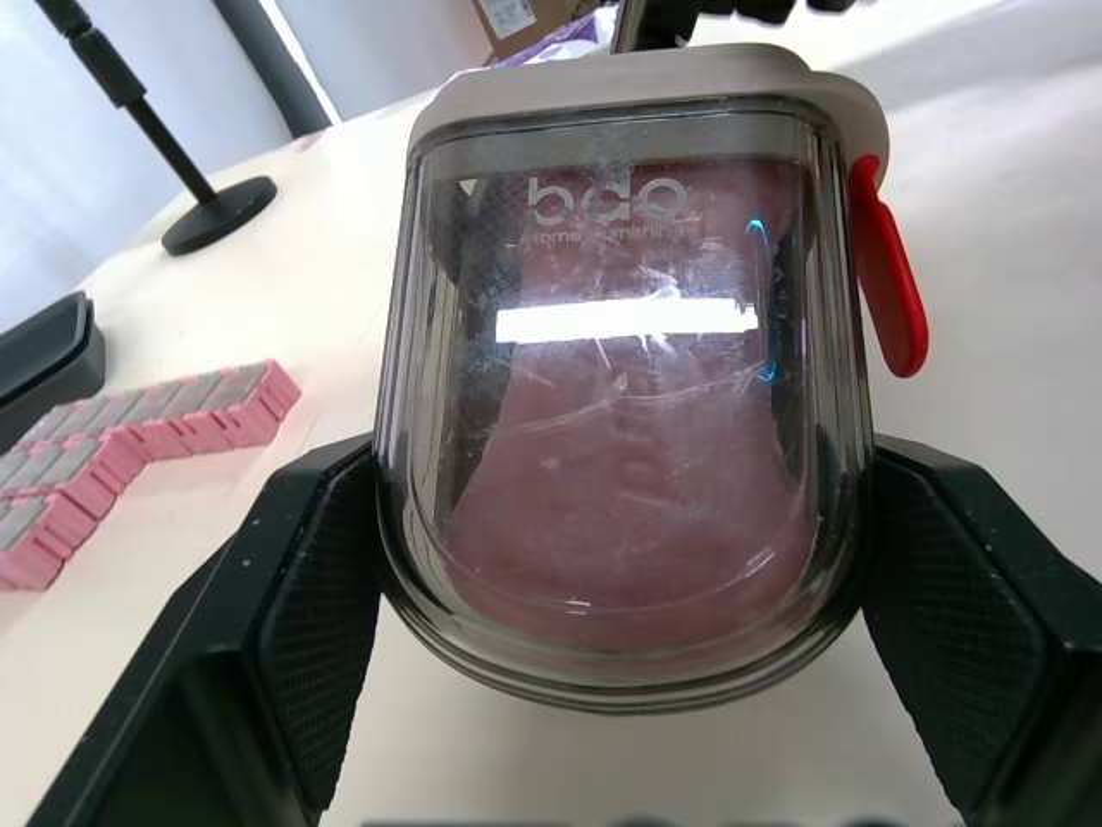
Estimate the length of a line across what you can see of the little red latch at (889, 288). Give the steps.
True span ≈ 3.2 cm
Endpoints: (852, 165), (915, 373)
Apparent span = sqrt((915 - 852)^2 + (373 - 165)^2) = 217 px
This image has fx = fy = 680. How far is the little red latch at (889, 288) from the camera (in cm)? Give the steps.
Depth = focal length * true span / apparent span = 680 * 3.2 / 217 = 10.0 cm
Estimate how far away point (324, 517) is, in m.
0.07
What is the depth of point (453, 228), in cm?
9.7
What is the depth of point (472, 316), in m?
0.09
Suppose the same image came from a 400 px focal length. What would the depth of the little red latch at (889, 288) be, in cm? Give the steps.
Depth = focal length * true span / apparent span = 400 * 3.2 / 217 = 5.9 cm
